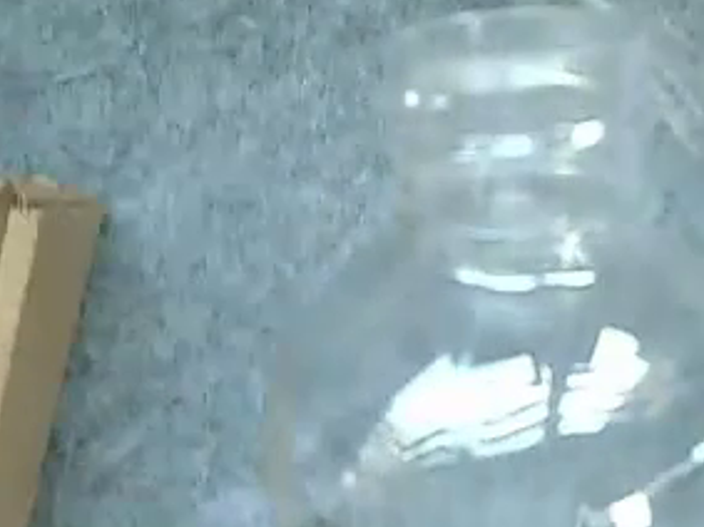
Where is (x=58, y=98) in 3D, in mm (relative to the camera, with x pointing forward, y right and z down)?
(239, -59, -33)

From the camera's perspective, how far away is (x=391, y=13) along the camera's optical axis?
227 mm

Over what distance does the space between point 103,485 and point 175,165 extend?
71mm

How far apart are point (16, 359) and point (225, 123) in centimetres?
6.2

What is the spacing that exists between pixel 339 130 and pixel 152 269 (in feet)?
0.160

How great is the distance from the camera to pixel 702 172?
0.725ft

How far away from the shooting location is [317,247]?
233mm

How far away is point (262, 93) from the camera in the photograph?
0.233 meters

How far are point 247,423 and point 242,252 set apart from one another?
3.6 centimetres

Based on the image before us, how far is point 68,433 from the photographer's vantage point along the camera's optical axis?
0.804 ft

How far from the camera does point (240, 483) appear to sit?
240 mm

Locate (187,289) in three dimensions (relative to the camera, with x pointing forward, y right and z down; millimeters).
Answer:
(238, -34, 6)

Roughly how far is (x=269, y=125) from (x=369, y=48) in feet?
0.083

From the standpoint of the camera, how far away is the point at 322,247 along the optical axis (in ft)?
0.766

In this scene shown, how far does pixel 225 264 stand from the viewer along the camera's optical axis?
0.776ft

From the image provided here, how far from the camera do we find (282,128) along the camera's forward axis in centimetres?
23.3

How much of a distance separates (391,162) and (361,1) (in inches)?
1.25

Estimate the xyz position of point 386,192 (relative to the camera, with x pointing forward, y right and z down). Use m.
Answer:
(0.230, 0.007, -0.014)
